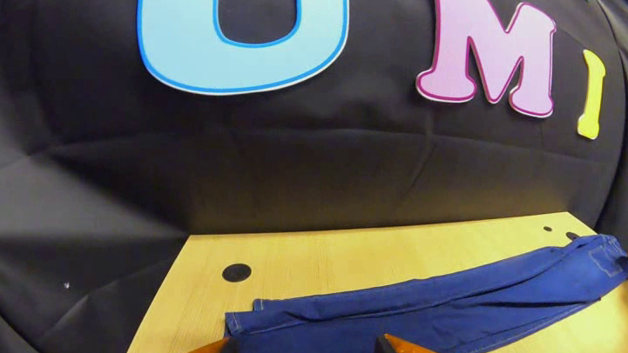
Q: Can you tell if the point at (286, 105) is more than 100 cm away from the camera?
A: no
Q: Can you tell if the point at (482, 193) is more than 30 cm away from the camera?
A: yes
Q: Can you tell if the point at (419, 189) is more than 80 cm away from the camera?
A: no
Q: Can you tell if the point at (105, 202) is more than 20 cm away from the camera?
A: yes
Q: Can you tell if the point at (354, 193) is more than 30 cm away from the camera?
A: yes
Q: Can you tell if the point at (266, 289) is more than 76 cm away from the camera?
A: no
